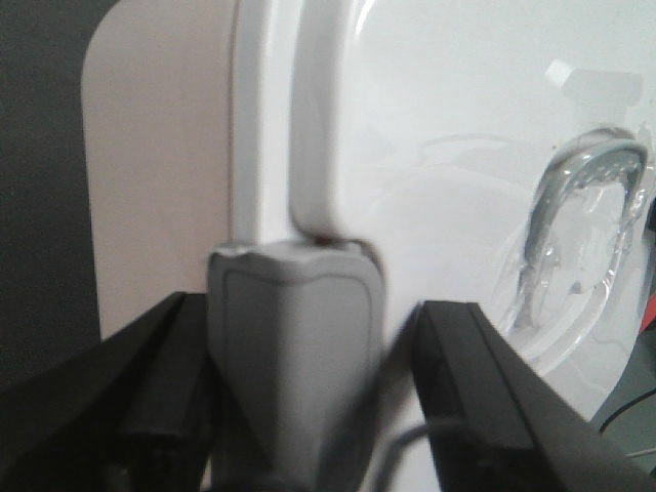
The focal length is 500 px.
Find the distance between pixel x=554, y=235 and the grey end latch at x=291, y=349. Answer in cm. Format: JSON
=> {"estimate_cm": 10.5}
Find the distance between pixel x=607, y=26 and pixel x=281, y=144. Answer in cm. Format: JSON
=> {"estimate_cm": 10.2}
Find the distance between pixel x=585, y=406 and pixel x=434, y=108. Answer in cm. Format: JSON
=> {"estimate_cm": 20.8}
Find the distance between pixel x=403, y=374 and pixel x=501, y=395. Answer in cm. Format: JSON
=> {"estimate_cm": 3.7}
Depth to the grey end latch at x=291, y=349, please. Answer in cm. Format: JSON
=> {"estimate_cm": 8.5}
Relative to the camera, is pixel x=281, y=144 nearer than pixel x=403, y=374? Format: JSON
=> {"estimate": true}
